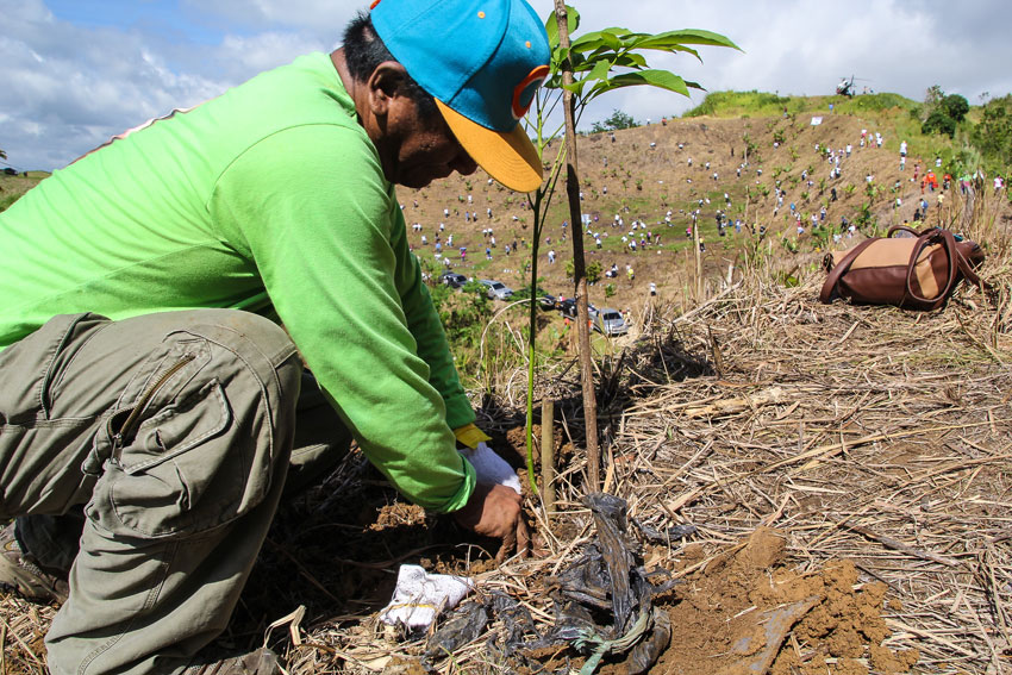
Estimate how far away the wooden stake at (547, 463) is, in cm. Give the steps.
Endpoints: (546, 398), (548, 512)
Actual size ≈ 31.2 cm
Apparent size = √((548 - 546)² + (512 - 398)²) = 114 px
Focal length ≈ 600 px
Depth = focal length · actual size / apparent size = 600 · 31.2 / 114 = 164.2 cm
